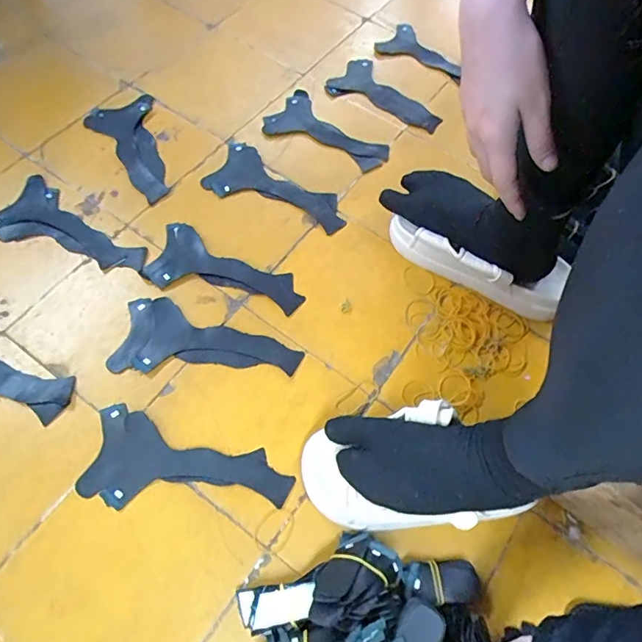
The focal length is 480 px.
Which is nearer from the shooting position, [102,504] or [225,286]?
[102,504]

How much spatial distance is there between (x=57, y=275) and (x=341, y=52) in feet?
1.909

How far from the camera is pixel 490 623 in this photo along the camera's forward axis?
0.471 m

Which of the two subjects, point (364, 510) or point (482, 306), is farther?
point (482, 306)

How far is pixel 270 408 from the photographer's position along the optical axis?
54.5 centimetres

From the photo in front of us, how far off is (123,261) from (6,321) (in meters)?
0.147

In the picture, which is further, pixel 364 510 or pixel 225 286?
pixel 225 286

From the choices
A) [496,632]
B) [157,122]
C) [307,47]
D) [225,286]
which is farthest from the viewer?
[307,47]

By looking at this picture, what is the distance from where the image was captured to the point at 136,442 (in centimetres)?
51.4

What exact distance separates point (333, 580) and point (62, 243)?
51.2cm

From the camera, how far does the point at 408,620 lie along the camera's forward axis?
1.390 ft

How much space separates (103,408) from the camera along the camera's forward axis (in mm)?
526

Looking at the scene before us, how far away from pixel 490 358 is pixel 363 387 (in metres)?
0.163

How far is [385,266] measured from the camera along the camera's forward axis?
0.631 meters

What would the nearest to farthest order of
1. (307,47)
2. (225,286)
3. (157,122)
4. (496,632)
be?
(496,632) → (225,286) → (157,122) → (307,47)

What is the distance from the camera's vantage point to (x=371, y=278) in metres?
0.622

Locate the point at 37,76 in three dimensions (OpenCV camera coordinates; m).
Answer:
(-0.484, -0.418, 0.814)

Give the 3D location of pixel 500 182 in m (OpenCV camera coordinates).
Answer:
(0.149, -0.115, 0.395)

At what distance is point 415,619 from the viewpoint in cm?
42.2

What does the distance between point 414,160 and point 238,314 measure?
373 millimetres

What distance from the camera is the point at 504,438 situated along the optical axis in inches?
14.59

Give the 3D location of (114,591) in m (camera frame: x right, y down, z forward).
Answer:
(-0.196, 0.257, 0.451)

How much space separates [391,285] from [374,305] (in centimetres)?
3.8
